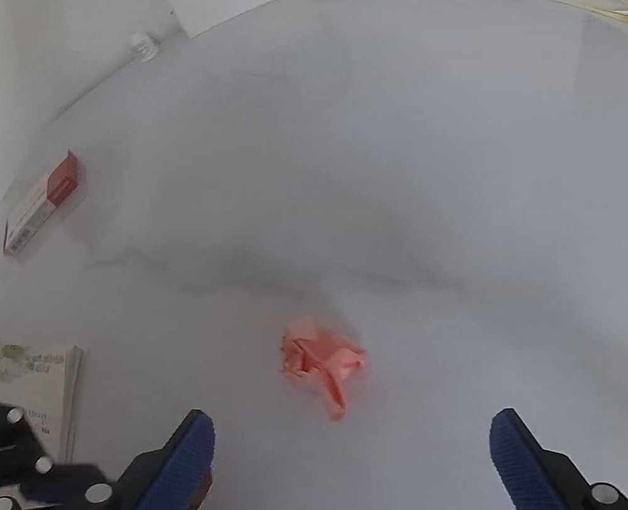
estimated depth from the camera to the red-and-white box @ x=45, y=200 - 37.4 centimeters
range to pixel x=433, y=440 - 15.2 centimeters
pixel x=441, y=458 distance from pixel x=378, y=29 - 37.9 centimeters
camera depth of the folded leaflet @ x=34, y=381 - 25.1 centimeters
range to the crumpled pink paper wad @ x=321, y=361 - 18.2 centimeters
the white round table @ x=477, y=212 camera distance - 20.4 centimeters
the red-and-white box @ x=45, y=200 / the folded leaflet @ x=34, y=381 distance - 22.4 centimeters
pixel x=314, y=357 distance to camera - 18.4 centimeters
